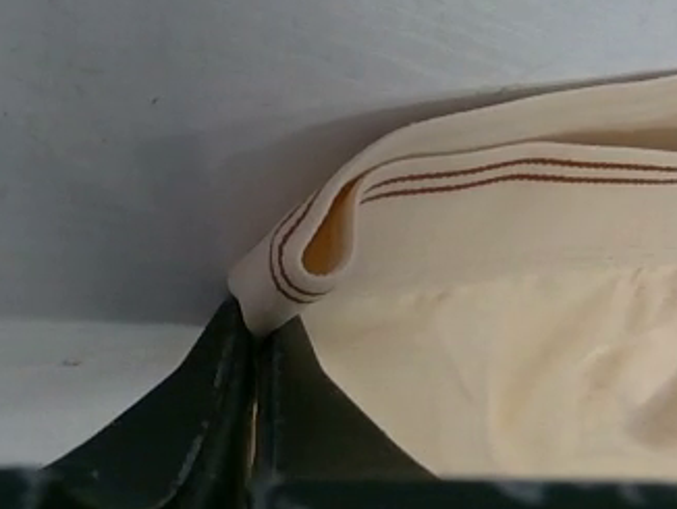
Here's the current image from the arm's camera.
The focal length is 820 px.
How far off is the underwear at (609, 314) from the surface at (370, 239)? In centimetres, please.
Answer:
The underwear at (609, 314) lies at a distance from the surface at (370, 239) of about 7.7 centimetres.
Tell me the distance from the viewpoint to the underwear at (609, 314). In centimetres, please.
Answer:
Measured from the camera, the underwear at (609, 314) is 19.6 centimetres away.
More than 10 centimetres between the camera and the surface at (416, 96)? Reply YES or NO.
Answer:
YES
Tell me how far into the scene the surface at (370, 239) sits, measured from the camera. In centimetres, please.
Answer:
The camera sees the surface at (370, 239) at a depth of 14.7 centimetres.
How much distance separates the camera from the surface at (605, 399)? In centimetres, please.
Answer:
The distance from the camera to the surface at (605, 399) is 23.2 centimetres.
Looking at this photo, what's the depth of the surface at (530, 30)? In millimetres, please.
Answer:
From the viewpoint of this photo, the surface at (530, 30) is 123 millimetres away.
